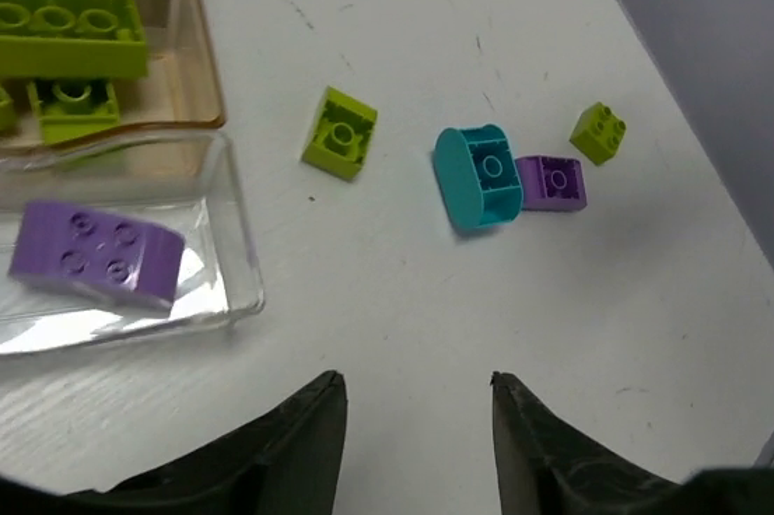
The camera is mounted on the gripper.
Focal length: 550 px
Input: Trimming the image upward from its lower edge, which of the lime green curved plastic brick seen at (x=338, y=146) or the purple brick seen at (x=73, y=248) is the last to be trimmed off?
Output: the lime green curved plastic brick
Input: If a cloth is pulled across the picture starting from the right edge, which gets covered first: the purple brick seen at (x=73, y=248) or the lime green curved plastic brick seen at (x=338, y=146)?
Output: the lime green curved plastic brick
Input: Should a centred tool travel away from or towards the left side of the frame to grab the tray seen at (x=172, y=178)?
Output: towards
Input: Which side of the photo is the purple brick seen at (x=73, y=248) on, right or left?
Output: left
